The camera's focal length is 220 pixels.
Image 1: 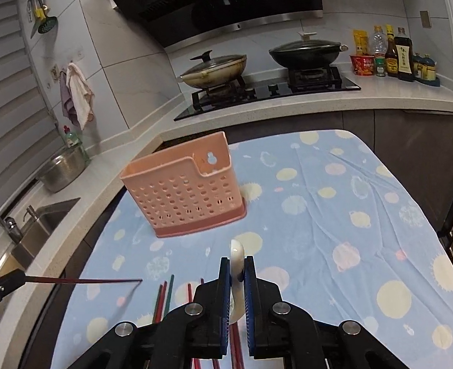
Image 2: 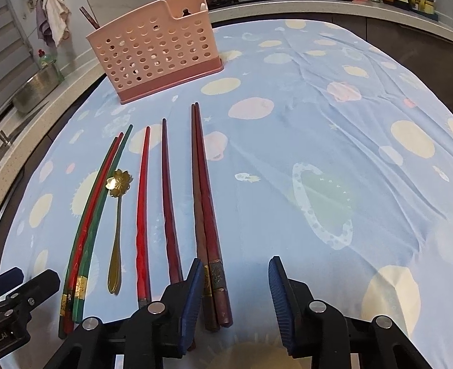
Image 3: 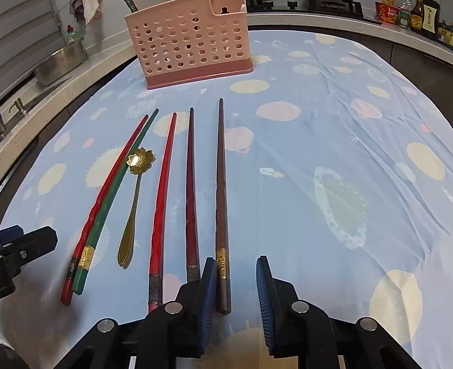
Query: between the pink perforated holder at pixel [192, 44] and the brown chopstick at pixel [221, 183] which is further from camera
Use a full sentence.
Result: Out of the pink perforated holder at pixel [192, 44] and the brown chopstick at pixel [221, 183], the one further from the camera is the pink perforated holder.
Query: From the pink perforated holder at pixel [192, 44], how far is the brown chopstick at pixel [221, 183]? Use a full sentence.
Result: Measured point to point, the pink perforated holder at pixel [192, 44] and the brown chopstick at pixel [221, 183] are 25.0 cm apart.
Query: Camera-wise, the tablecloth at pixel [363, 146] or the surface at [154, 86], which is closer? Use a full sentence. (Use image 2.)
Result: Weighing the tablecloth at pixel [363, 146] against the surface at [154, 86] for camera distance, the nearer is the tablecloth at pixel [363, 146].
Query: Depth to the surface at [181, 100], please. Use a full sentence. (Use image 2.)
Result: The surface at [181, 100] is at a depth of 27.9 cm.
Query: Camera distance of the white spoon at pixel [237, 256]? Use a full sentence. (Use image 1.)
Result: The camera is separated from the white spoon at pixel [237, 256] by 11.0 cm.
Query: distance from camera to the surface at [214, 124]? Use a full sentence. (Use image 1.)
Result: The z-distance from the camera to the surface at [214, 124] is 77.7 cm.
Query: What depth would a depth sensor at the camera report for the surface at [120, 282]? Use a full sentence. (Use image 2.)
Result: The depth of the surface at [120, 282] is 13.7 cm.
